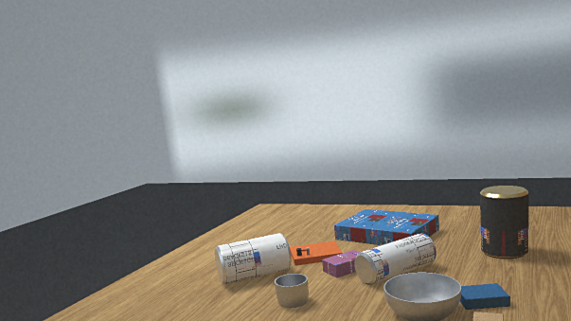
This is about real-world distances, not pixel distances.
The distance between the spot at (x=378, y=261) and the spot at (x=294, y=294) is 14 centimeters.
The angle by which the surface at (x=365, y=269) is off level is 90 degrees.
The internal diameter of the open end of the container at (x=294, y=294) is 5 centimeters.
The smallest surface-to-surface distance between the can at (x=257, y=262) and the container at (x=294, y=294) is 8 centimeters.
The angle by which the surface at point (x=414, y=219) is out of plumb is 90 degrees.
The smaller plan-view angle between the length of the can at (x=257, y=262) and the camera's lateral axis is 20 degrees.
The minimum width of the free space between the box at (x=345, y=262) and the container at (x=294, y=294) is 8 centimeters.
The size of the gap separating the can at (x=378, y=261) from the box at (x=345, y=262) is 3 centimeters.
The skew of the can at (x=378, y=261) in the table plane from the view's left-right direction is 30 degrees.
